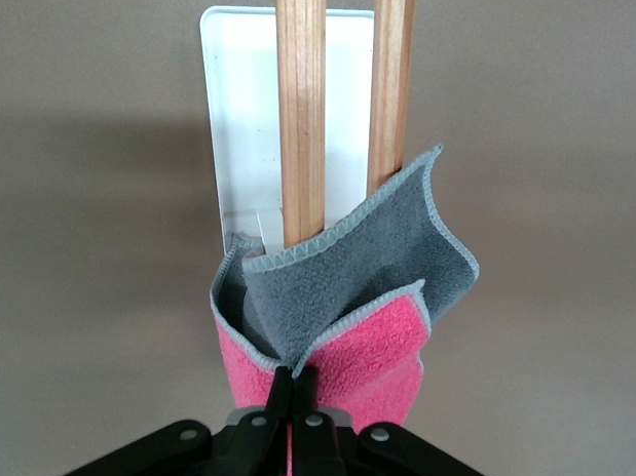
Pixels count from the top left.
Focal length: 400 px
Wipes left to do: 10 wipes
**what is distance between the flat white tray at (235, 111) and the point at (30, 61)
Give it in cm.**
10.7 cm

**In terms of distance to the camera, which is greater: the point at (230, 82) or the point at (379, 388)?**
The point at (230, 82)

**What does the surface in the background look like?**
It is a plain, smooth greyish-brown surface with soft shadows across it.

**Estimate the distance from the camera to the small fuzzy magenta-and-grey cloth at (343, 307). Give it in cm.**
15.3 cm

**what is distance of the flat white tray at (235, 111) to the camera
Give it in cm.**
23.4 cm

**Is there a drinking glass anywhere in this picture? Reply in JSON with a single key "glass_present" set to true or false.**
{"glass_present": false}

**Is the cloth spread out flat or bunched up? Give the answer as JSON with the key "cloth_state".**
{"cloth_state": "bunched up"}

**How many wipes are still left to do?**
10 wipes

